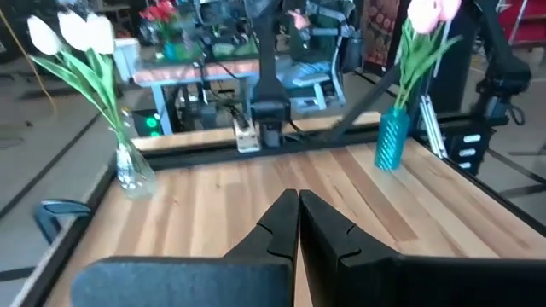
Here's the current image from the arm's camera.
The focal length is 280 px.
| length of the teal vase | 13.5 cm |
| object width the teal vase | 5.3 cm |
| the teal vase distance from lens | 56.5 cm |
